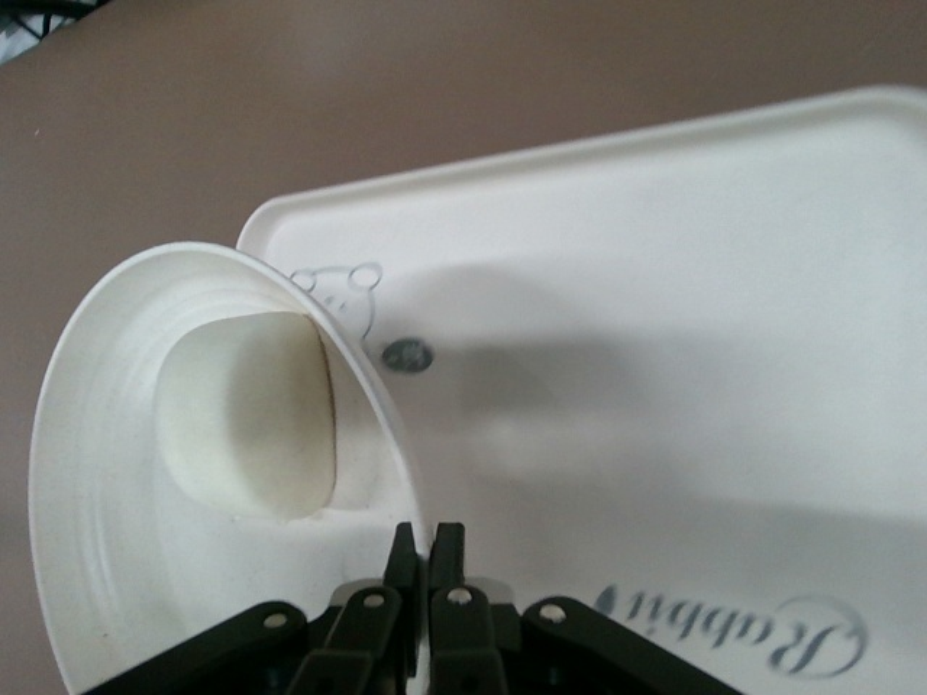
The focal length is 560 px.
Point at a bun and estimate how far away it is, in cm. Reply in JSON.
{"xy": [245, 413], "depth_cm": 17.4}
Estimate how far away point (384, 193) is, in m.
0.260
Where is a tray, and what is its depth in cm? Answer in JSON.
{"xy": [652, 364], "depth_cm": 20.5}
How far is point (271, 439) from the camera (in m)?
0.177
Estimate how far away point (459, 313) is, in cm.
24.1
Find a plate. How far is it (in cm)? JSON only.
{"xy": [102, 507], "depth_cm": 22.3}
